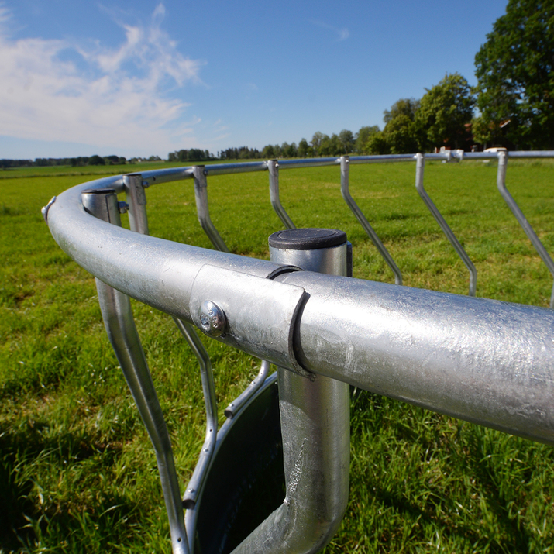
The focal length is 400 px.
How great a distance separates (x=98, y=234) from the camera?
0.52 metres

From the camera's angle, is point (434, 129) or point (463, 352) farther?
point (434, 129)

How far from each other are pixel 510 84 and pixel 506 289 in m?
44.8

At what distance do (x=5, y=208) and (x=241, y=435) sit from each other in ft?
52.3

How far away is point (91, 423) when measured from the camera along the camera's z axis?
2.24 meters

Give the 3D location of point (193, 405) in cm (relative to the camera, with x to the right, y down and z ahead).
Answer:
(-49, 76, 235)

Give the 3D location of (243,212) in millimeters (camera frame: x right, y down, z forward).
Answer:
(-951, -1835, 11391)

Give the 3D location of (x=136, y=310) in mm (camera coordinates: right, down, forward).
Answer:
(-1383, 328, 3936)

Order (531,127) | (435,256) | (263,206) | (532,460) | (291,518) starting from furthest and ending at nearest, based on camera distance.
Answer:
(531,127)
(263,206)
(435,256)
(532,460)
(291,518)

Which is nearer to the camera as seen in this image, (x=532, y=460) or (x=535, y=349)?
(x=535, y=349)

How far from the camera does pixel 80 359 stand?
281cm

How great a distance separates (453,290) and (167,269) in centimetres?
449

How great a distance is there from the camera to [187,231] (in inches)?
344

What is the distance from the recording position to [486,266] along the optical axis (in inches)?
207

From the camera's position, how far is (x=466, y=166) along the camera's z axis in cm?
3181

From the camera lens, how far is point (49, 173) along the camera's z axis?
172ft

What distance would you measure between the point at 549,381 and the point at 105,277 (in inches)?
18.2

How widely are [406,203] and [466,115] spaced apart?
55119 mm

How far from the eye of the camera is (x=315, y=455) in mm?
525

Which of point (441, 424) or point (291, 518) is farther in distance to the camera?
point (441, 424)

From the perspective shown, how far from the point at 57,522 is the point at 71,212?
1.62 meters

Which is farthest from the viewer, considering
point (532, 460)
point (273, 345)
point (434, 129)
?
point (434, 129)

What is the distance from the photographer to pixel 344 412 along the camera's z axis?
53cm
